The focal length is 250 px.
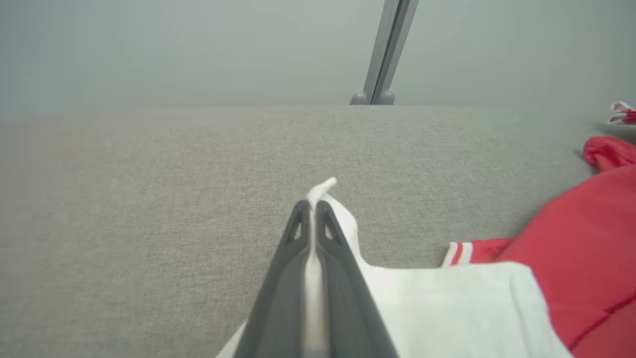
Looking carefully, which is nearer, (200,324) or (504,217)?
(200,324)

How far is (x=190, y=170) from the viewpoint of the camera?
198 millimetres

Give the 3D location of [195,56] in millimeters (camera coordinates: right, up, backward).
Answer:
(-238, 239, -467)

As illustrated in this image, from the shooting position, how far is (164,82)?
494 millimetres

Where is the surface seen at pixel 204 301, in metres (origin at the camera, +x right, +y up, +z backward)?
(-0.060, -0.065, -0.130)

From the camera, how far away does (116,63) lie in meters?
0.450

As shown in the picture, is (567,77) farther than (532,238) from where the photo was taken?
Yes

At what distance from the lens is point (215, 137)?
0.236 metres

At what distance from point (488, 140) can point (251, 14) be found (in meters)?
0.431

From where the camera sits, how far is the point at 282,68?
0.517 metres

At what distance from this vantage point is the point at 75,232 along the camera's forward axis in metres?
0.153

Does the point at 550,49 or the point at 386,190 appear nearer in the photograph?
the point at 386,190

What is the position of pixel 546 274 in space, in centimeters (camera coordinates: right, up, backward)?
(13.1, -5.5, -13.7)

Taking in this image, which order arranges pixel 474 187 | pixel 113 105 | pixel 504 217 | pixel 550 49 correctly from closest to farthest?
1. pixel 504 217
2. pixel 474 187
3. pixel 113 105
4. pixel 550 49

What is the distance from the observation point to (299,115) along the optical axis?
0.915ft

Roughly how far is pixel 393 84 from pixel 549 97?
1.624 ft

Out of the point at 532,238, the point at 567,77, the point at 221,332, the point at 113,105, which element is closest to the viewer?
the point at 221,332

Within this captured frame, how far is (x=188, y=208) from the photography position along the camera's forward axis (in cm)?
17.1

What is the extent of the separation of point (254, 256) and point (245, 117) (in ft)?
0.559

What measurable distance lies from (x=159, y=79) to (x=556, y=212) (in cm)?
62.5

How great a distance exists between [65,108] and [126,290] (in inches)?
23.72

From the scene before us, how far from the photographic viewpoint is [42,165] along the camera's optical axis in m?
0.196

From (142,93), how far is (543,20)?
895mm
